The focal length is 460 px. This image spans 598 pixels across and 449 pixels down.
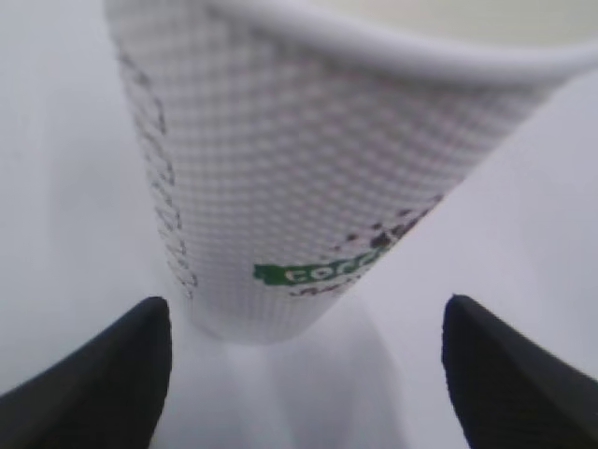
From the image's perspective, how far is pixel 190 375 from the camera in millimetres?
137

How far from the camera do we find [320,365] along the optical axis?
14.7 centimetres

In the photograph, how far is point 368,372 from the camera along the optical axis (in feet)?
0.49

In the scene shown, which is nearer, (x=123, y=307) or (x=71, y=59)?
(x=123, y=307)

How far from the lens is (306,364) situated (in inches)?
5.77

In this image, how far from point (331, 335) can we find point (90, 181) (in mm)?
103

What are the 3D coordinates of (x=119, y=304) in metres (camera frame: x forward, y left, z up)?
(0.145, 0.056, -0.030)

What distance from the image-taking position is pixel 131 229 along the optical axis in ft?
0.53

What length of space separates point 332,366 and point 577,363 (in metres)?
0.09

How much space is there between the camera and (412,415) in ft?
0.47

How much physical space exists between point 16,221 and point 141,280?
0.152ft

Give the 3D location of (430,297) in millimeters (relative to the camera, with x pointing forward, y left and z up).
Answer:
(172, -49, -33)

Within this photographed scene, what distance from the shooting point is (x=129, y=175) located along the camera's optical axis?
0.577ft

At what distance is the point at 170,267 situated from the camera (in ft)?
0.49

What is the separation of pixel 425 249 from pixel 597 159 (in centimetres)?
13.1

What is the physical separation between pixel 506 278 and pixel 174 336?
5.10 inches

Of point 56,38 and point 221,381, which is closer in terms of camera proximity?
point 221,381

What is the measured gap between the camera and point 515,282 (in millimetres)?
185

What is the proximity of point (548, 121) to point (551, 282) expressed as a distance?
111 millimetres

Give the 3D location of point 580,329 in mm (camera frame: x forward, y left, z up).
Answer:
(178, -108, -46)

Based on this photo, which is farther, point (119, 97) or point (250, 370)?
point (119, 97)
